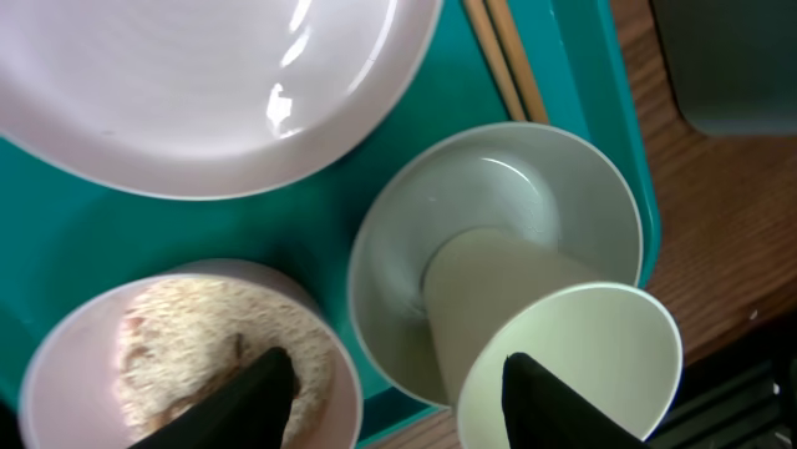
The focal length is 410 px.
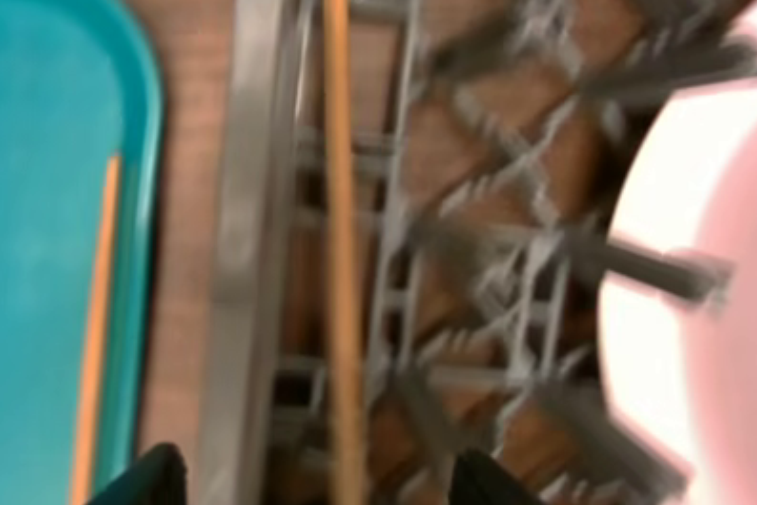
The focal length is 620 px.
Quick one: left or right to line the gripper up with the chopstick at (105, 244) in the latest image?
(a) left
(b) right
(a)
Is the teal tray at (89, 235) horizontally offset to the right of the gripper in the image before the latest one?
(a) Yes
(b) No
(b)
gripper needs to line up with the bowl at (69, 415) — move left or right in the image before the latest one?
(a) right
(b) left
(b)
